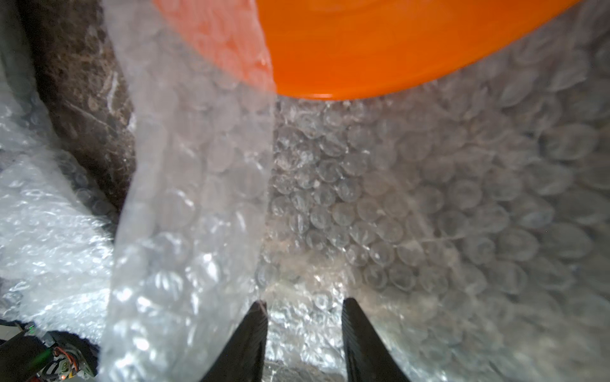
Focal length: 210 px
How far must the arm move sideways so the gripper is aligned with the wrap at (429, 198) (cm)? right 4.5 centimetres
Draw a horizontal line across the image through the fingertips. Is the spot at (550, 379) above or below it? below
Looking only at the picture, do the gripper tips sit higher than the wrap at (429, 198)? no
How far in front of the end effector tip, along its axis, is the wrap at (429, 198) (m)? 0.006 metres
